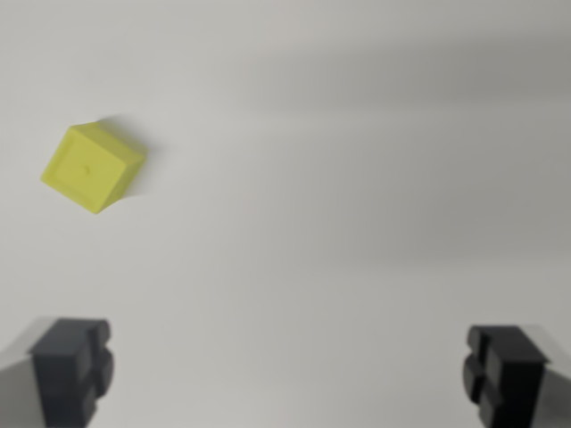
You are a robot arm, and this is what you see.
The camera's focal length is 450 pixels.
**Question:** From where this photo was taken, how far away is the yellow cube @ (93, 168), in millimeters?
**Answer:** 381

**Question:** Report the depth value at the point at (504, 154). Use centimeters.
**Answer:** 43.5

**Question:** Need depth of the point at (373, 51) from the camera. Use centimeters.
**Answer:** 41.0

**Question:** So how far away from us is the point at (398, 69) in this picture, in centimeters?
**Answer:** 41.4

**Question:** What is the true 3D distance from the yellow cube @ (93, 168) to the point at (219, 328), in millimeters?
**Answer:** 208

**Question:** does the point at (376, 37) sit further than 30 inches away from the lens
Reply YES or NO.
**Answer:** NO.

